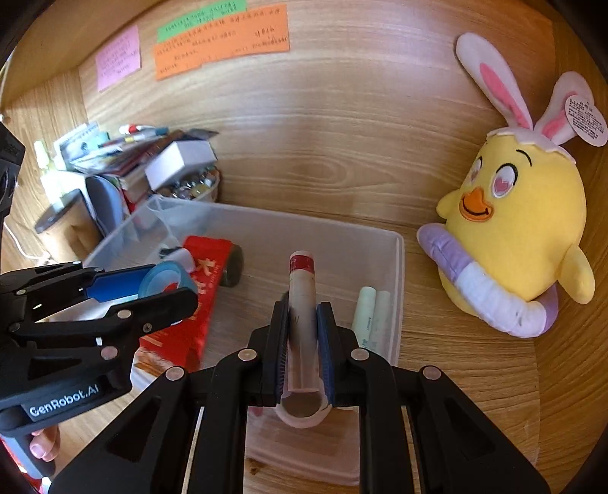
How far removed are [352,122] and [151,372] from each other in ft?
0.995

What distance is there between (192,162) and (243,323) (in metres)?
0.199

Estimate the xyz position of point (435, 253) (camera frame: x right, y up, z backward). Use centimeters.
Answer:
(10.4, -0.1, -15.9)

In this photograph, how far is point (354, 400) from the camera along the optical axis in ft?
0.214

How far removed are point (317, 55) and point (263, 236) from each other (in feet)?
0.653

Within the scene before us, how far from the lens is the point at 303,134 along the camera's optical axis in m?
0.250

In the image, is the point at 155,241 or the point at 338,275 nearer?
the point at 338,275

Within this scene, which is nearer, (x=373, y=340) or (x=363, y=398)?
(x=363, y=398)

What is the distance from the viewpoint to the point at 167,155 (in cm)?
23.3

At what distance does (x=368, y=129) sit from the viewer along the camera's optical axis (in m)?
0.224

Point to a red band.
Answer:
[302,262]

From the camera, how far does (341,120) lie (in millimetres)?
227

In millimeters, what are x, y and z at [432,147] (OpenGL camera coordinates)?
(148, 117, -212)

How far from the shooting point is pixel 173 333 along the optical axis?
0.152 meters

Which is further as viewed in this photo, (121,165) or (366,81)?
(121,165)

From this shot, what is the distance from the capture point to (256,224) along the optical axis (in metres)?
0.197

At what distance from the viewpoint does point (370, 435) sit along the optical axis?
1.71 inches

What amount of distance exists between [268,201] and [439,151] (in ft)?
0.772
